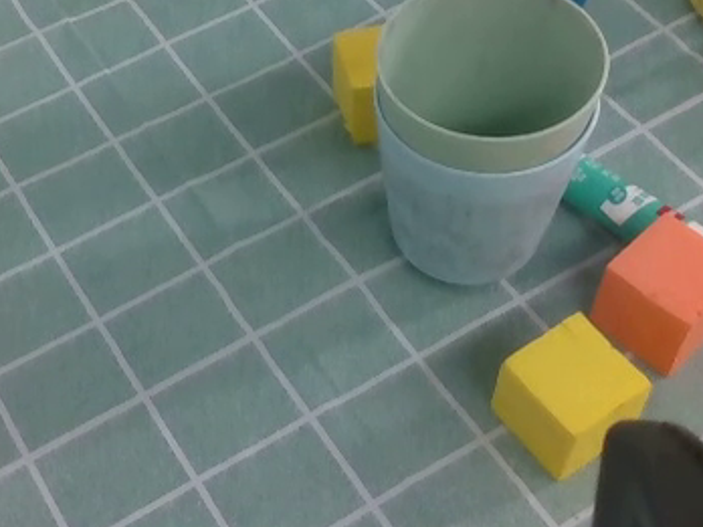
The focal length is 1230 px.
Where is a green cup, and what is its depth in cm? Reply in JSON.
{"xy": [491, 63], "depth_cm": 46.2}
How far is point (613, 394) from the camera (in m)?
0.41
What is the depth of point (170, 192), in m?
0.53
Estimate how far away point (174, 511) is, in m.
0.43
